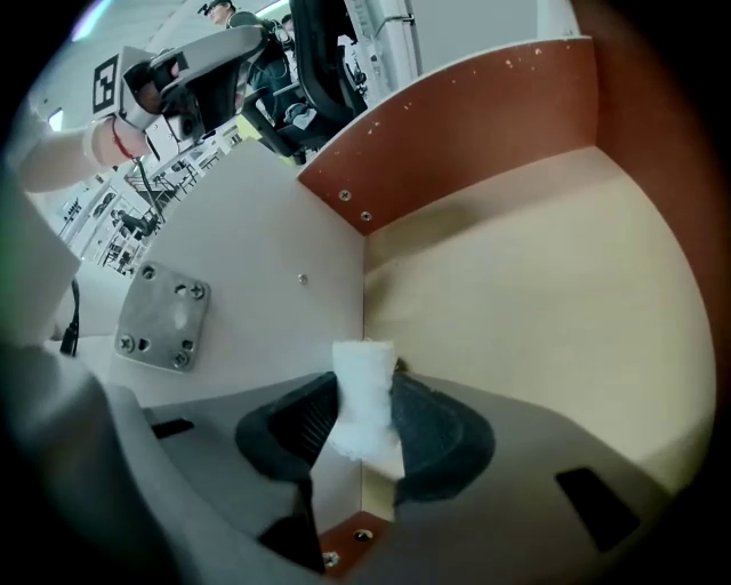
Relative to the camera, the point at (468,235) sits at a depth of 12.1 centimeters.
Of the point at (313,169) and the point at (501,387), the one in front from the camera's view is the point at (501,387).
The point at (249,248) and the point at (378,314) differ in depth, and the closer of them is the point at (249,248).
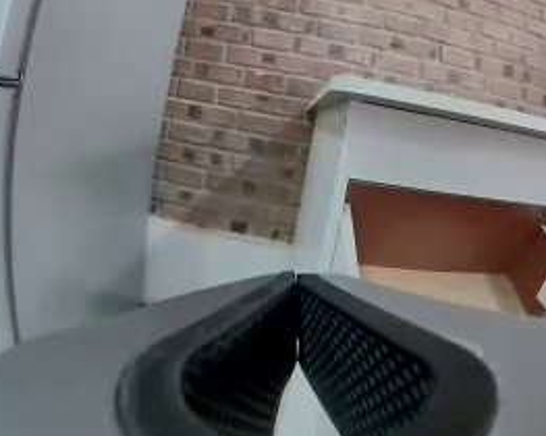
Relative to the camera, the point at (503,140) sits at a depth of 27.8 centimeters.
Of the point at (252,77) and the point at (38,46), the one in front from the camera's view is the point at (38,46).
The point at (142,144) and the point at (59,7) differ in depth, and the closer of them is the point at (59,7).
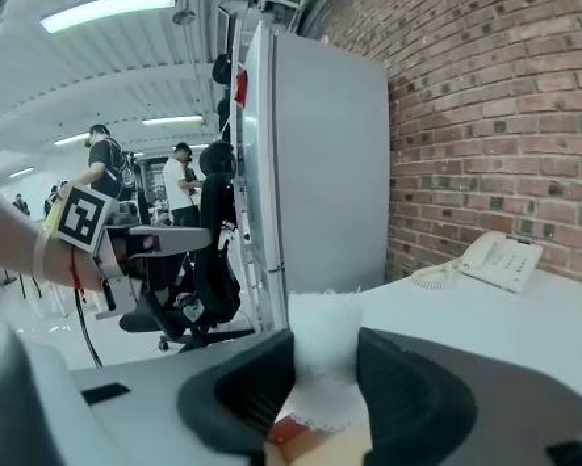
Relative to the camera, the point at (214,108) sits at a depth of 360.9 centimeters.
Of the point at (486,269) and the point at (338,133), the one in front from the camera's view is the point at (486,269).
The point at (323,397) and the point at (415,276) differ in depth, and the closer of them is the point at (323,397).
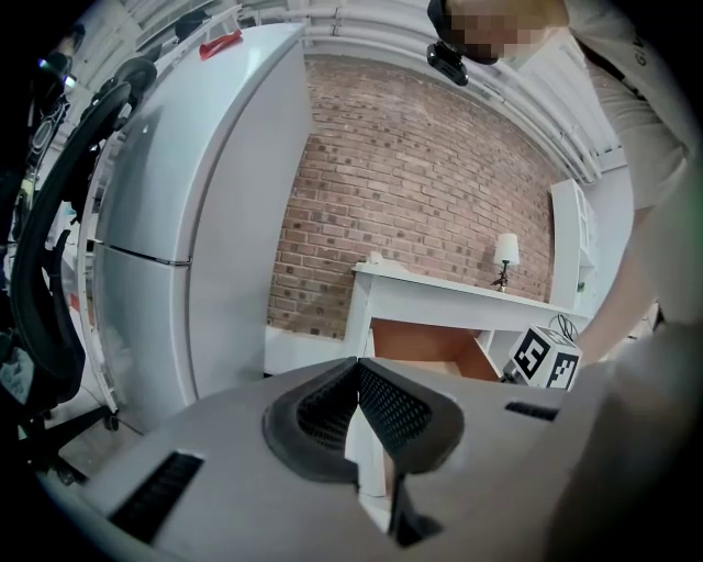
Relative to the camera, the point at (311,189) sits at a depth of 78.2 centimeters.
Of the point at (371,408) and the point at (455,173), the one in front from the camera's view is the point at (371,408).
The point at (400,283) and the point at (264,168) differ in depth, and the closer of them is the point at (400,283).
